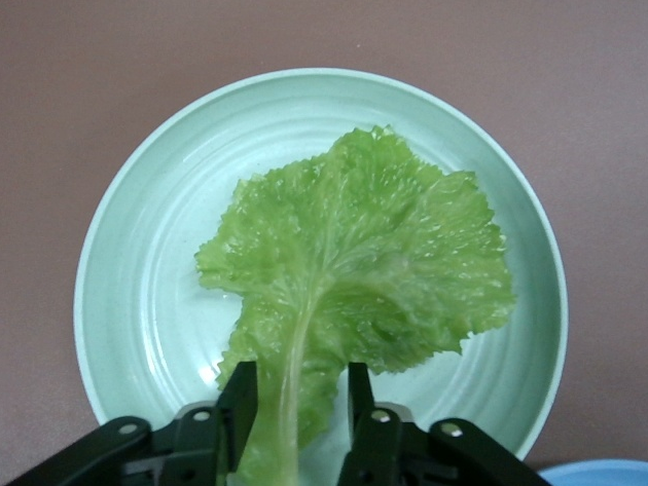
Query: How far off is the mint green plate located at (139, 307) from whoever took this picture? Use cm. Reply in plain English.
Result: Close to 16.4 centimeters.
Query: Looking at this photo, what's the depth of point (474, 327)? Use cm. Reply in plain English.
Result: About 15.0 centimeters.
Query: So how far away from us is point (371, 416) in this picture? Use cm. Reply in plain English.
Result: Depth: 11.9 centimeters.
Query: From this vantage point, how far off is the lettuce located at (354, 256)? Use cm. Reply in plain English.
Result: Roughly 16.3 centimeters.
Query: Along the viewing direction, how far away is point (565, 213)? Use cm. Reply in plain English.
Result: It's 20.3 centimeters away.
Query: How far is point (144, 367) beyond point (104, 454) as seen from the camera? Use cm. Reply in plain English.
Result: 5.7 centimeters, approximately.
